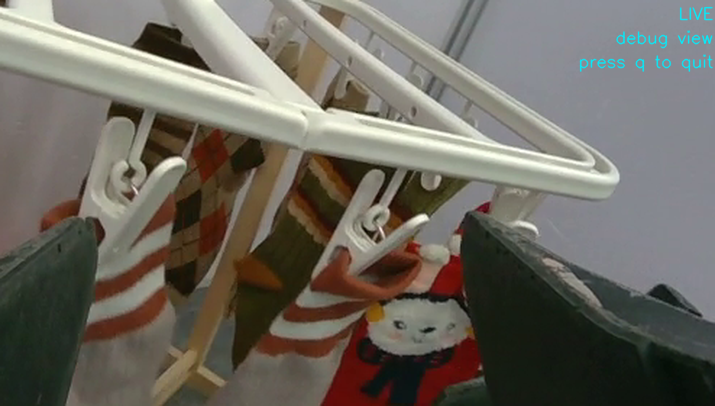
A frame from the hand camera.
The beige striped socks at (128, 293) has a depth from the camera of 234 millimetres.
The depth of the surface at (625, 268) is 903 millimetres.
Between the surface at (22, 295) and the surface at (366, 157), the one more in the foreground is the surface at (22, 295).
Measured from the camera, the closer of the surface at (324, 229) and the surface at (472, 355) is the surface at (324, 229).
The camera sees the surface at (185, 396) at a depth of 700 millimetres.
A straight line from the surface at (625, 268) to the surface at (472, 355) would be 655 millimetres long.
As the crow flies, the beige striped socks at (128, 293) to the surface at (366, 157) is 104 millimetres.
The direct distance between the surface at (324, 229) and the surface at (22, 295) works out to 173 millimetres.
